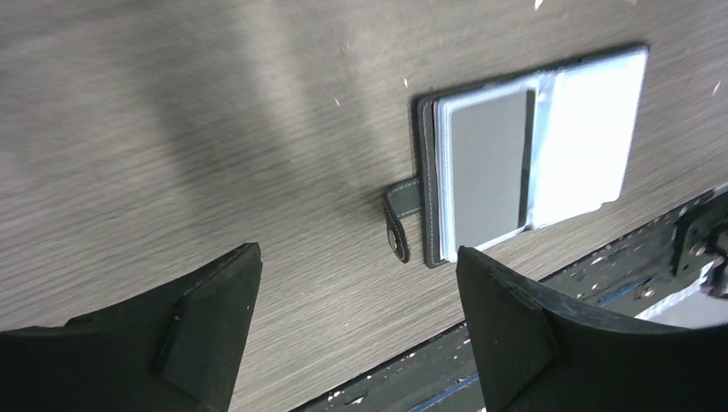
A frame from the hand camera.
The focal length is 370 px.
Prompt: Camera distance of point x=328, y=295 (cm)? Just the number.
Response: 21.0

Prompt: At what distance from the camera does point x=445, y=125 appear (cm)? Just the number.
Response: 18.3

Prompt: In terms of distance from the camera, does point x=468, y=170 exceed point x=137, y=57? Reply YES or NO.
Response: YES

Prompt: Measure how much further back point x=616, y=220 is relative to point x=99, y=276. Report lengths in cm. Just the number.
Response: 12.8

Prompt: Please report the distance between the lens and point x=14, y=233. Report lengths in cm. Just the number.
Response: 14.1

